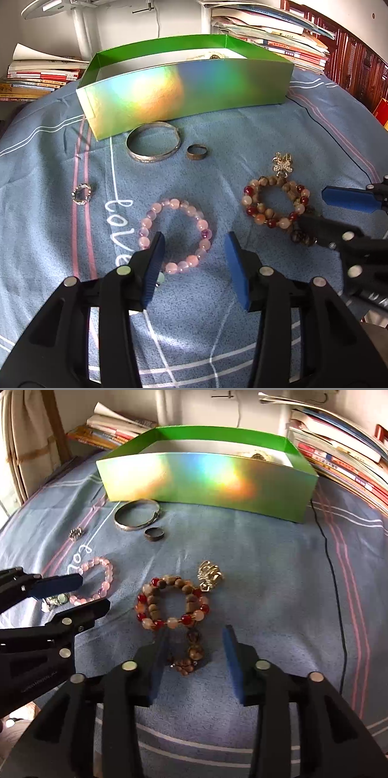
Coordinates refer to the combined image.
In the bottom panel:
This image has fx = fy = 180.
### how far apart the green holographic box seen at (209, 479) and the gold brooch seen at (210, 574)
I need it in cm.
11.4

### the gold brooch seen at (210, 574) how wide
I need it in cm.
2.2

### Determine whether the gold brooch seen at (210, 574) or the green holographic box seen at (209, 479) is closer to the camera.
gold brooch

